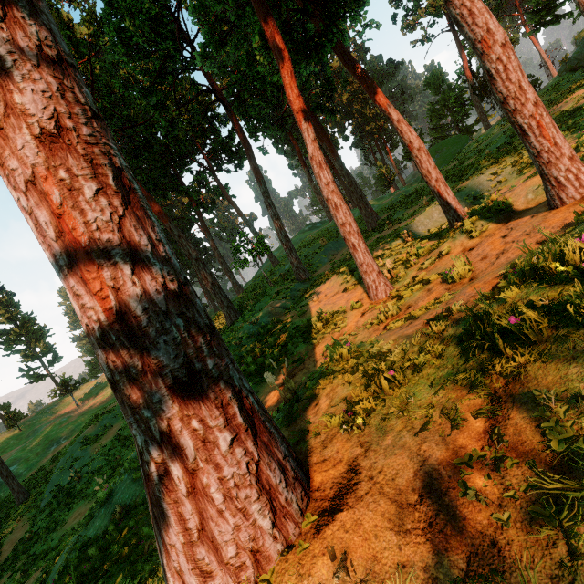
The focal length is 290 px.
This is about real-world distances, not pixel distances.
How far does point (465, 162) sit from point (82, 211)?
3109 cm

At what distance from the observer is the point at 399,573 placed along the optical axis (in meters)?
1.91

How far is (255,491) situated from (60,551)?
12182 mm

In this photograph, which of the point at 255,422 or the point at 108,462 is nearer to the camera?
the point at 255,422

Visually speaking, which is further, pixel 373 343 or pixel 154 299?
pixel 373 343

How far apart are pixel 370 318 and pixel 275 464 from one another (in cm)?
647

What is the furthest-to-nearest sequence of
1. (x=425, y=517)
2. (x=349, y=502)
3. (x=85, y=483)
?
(x=85, y=483)
(x=349, y=502)
(x=425, y=517)

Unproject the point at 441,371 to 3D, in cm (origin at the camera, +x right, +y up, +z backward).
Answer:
(175, -94, -343)

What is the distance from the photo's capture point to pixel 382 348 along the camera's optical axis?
4727 millimetres

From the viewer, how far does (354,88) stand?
57500 millimetres

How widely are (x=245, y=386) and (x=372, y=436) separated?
4.81ft

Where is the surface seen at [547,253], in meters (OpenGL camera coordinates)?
(3.10, 0.47, -3.54)

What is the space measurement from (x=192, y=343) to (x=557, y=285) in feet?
12.3

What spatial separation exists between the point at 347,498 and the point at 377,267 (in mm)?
7917

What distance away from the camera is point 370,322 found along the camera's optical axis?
8062 millimetres

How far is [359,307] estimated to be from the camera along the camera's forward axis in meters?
9.79

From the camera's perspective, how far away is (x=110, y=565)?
5762 mm

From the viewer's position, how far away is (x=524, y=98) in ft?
21.0

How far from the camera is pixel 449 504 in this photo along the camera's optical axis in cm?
209

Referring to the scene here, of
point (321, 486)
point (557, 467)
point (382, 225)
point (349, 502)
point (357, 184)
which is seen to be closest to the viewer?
point (557, 467)

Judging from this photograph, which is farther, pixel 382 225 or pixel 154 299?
pixel 382 225

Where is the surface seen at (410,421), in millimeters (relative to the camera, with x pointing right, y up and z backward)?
(1233, -1347, -3047)

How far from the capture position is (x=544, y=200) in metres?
8.23
